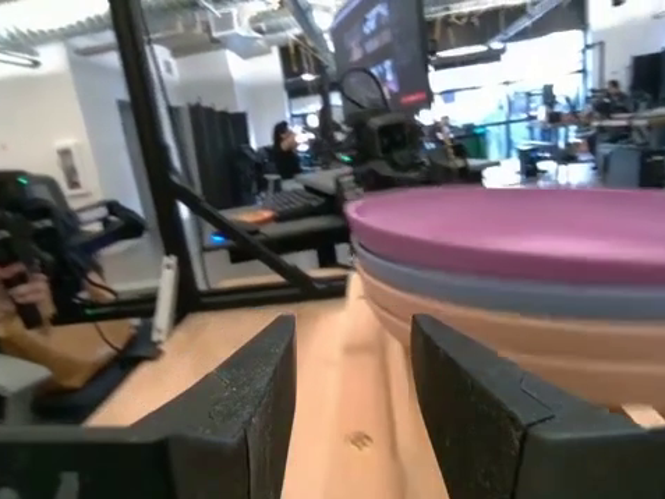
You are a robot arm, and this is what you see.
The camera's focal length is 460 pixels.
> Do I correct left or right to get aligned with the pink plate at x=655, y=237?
Right
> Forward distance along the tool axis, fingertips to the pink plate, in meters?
0.128m
